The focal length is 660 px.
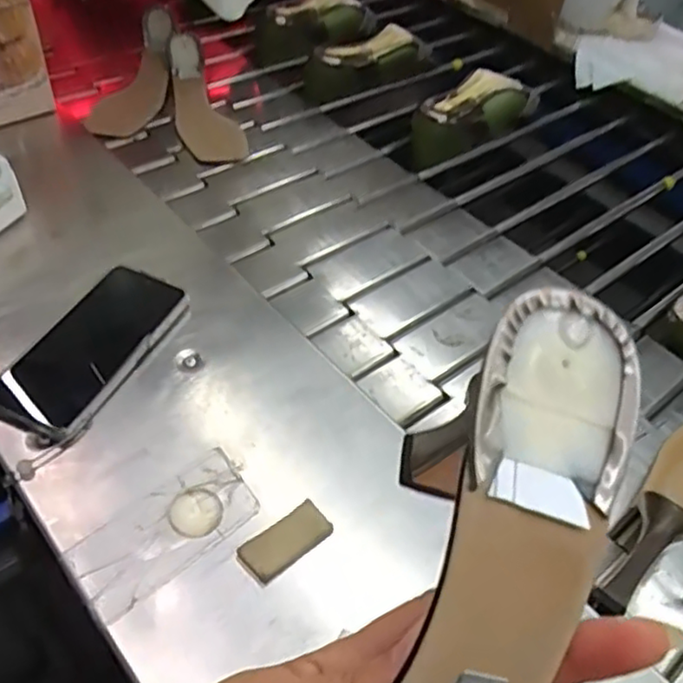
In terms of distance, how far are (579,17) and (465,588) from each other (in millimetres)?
1142

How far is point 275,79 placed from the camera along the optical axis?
1.00m

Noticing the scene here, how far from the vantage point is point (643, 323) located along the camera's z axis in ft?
2.29

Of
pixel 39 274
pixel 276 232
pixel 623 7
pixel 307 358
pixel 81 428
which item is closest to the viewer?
pixel 81 428

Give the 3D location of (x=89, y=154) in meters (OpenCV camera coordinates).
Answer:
(-0.303, -0.225, 0.796)

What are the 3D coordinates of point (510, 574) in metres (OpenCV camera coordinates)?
(0.041, 0.057, 0.162)

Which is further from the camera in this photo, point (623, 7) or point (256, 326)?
point (623, 7)

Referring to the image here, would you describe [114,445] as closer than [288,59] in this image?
Yes

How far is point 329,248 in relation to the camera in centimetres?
72.5

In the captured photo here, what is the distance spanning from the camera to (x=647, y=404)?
0.61m

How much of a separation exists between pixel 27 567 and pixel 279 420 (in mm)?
273

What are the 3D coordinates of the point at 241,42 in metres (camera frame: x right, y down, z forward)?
(-0.162, -0.485, 1.071)

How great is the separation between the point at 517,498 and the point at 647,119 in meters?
1.01

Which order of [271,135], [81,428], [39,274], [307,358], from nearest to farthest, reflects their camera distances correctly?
1. [81,428]
2. [307,358]
3. [39,274]
4. [271,135]

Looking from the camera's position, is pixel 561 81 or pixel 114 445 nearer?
pixel 114 445

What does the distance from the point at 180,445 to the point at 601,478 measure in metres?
0.37

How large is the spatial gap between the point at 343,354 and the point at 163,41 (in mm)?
612

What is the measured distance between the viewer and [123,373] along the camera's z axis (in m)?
0.52

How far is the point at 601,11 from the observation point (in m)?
1.08

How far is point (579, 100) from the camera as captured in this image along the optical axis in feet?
3.40

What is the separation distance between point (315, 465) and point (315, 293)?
23.8 centimetres

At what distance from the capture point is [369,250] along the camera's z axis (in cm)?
73.4

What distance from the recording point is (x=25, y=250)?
0.64 meters
